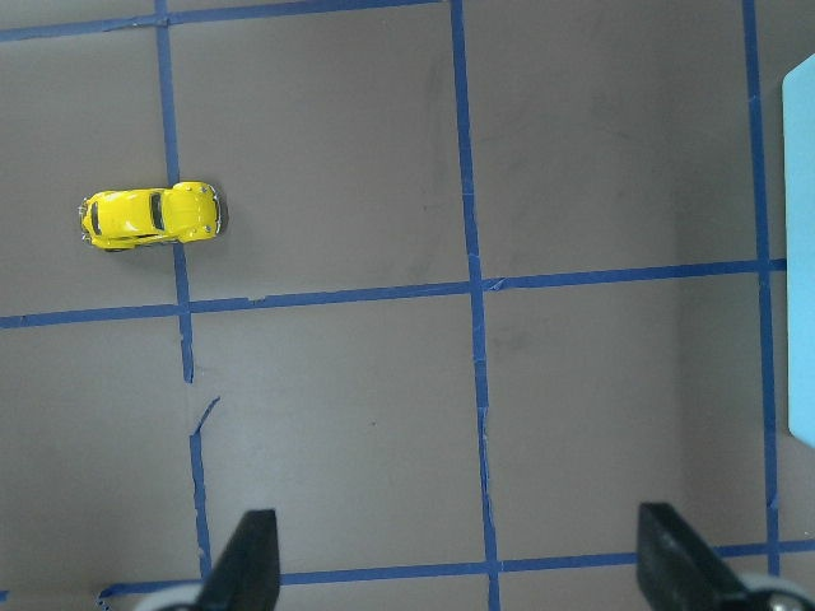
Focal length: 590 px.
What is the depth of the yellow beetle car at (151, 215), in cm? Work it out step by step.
Physical span ~ 11.3 cm
Opposite edges: (80, 224), (220, 208)
Apparent span = sqrt((220 - 80)**2 + (224 - 208)**2) = 141 px
Depth = focal length * physical span / apparent span = 590 * 11.3 / 141 = 47.3 cm
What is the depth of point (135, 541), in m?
0.511
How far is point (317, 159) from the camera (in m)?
0.491
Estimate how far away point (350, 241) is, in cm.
49.4
